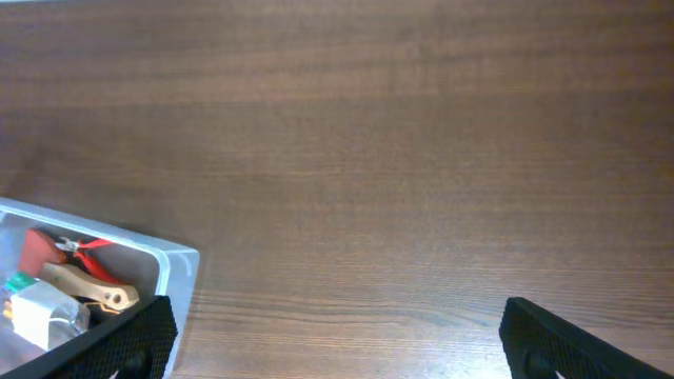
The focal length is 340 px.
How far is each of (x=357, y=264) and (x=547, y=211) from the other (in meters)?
0.232

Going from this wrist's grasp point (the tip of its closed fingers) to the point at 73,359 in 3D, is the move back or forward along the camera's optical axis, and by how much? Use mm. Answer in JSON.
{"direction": "back", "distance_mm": 34}

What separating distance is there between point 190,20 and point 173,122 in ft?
0.460

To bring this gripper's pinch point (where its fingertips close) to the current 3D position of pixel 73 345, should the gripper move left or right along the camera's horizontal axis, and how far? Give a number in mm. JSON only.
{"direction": "left", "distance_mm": 50}

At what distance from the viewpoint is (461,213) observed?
406mm

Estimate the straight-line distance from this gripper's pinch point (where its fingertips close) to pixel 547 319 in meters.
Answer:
0.052

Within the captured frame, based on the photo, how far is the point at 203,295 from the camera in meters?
0.420

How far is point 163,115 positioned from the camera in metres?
0.445

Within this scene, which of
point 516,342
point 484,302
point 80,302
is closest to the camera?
point 516,342

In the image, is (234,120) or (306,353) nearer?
(306,353)

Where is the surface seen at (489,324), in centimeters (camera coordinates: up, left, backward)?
(-15.8, -17.9, -39.2)

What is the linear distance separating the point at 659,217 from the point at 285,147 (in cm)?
44.4

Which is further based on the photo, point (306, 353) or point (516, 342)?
point (306, 353)

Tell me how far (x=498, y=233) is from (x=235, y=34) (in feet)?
1.360

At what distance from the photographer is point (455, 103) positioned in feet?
1.371

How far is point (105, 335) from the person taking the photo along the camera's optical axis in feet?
0.227

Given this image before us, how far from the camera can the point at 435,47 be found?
42.5cm

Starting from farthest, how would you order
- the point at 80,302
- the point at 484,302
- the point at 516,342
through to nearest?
the point at 80,302 > the point at 484,302 > the point at 516,342

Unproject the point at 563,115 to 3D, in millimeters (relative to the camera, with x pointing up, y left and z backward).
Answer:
(88, -277, -407)

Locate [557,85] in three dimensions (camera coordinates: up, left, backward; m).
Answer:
(0.124, -0.271, -0.411)

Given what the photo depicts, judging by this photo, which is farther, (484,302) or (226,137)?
(226,137)

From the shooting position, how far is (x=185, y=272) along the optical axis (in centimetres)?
39.8

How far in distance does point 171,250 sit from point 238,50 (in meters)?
0.264

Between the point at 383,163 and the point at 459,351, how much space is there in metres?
0.235

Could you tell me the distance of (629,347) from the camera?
1.242ft

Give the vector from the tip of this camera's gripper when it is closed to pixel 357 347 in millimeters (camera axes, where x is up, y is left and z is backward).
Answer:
(-153, -28, -306)

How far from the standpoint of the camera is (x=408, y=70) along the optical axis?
1.396 ft
